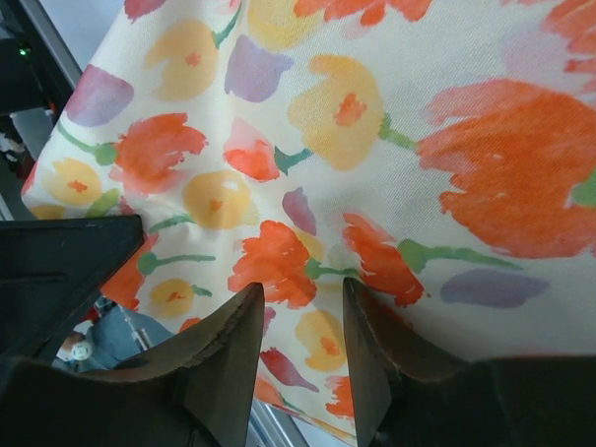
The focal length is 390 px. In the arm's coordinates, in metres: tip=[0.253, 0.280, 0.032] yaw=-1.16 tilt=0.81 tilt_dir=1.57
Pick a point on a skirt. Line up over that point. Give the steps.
Skirt: at (443, 118)
Going straight down, the gripper lands at: (315, 281)
Error right in the picture: about 0.041 m
Error up in the picture: about 0.071 m
Picture right, in the arm's axes = (cos(yaw), sin(yaw)) = (cos(-1.16), sin(-1.16)) = (0.399, -0.917)
Picture up, in the arm's axes = (-sin(yaw), cos(yaw)) = (0.917, 0.399)
Move = error right * picture right + error up * picture up = 0.041 * (0.399, -0.917) + 0.071 * (0.917, 0.399) = (0.081, -0.009) m
Goal = tip + move = (0.253, 0.280) + (0.081, -0.009) = (0.334, 0.271) m
Length of the move = sqrt(0.081^2 + (-0.009)^2) = 0.081 m
Already lined up (within 0.02 m)? 0.081 >= 0.02, so no
